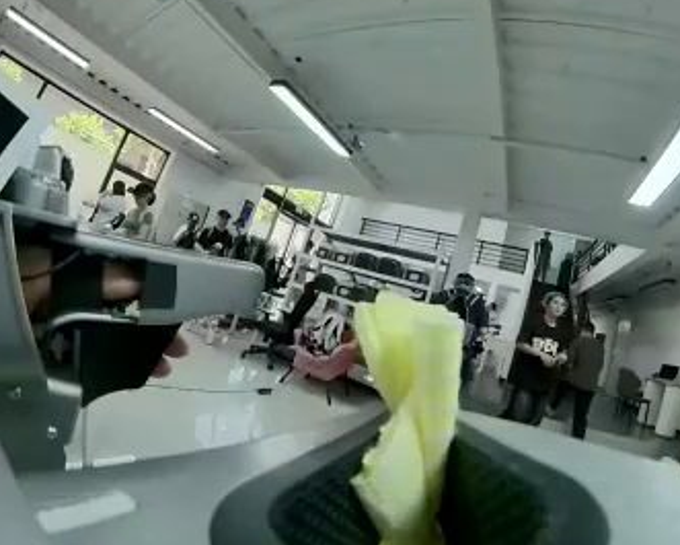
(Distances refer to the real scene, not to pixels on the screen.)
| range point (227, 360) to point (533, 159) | 3.7 meters |
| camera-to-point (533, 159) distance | 2.5 meters |
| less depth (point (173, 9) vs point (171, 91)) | point (173, 9) |
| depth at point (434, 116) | 2.5 meters |
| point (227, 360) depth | 3.3 meters |
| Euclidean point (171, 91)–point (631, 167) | 5.2 meters |
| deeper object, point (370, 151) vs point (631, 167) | point (370, 151) |
